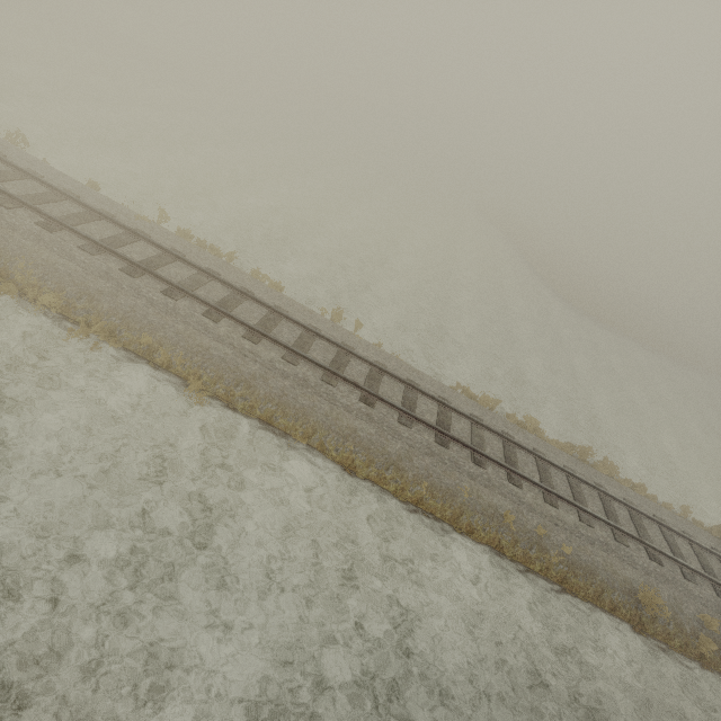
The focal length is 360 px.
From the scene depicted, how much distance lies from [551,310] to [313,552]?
109ft

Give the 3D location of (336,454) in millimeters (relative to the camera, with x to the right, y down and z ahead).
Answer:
(-704, 2736, 10484)

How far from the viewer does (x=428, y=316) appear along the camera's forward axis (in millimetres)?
21094

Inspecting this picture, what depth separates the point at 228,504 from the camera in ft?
27.9

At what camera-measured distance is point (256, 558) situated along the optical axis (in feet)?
26.0

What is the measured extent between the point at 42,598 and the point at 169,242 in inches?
448

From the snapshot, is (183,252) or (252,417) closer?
(252,417)

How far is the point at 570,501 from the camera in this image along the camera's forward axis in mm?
12352

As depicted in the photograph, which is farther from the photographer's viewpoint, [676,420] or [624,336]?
[624,336]

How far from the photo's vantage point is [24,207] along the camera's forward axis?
1136 cm

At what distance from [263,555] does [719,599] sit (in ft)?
51.2

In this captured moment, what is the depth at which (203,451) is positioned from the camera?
362 inches

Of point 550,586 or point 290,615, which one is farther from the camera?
point 550,586

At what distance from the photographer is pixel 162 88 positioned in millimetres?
31844

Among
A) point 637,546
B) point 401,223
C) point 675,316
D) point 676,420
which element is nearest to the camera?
point 637,546

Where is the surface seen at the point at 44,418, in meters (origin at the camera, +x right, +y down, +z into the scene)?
(-7.14, 1.31, 8.14)

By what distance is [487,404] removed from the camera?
50.1 ft

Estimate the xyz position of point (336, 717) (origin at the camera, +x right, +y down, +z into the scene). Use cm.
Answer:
(-44, 651, 659)

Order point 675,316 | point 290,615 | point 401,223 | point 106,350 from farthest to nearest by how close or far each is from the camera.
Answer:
point 675,316 → point 401,223 → point 106,350 → point 290,615

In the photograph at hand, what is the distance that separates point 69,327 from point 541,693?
49.5 feet

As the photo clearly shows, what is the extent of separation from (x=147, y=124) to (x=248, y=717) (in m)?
31.6

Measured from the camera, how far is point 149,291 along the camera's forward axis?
1112 centimetres
